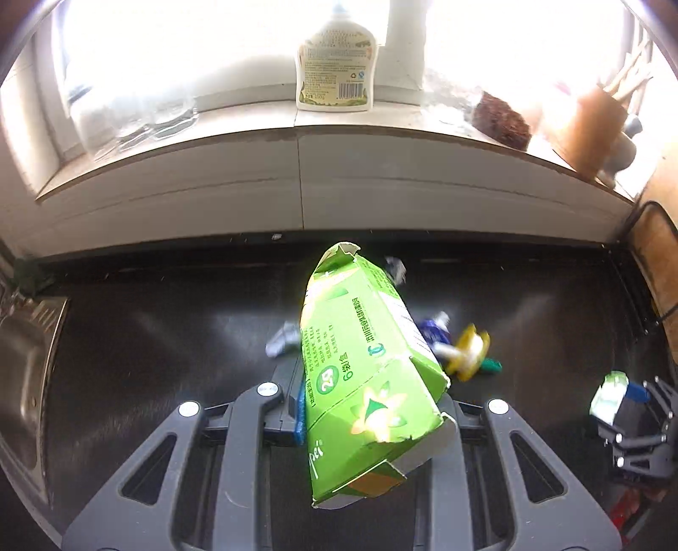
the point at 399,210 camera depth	29.3cm
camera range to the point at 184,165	21.5cm
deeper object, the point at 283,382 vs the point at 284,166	The point at 284,166
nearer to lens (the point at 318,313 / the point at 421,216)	The point at 318,313
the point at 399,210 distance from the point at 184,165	24.5cm
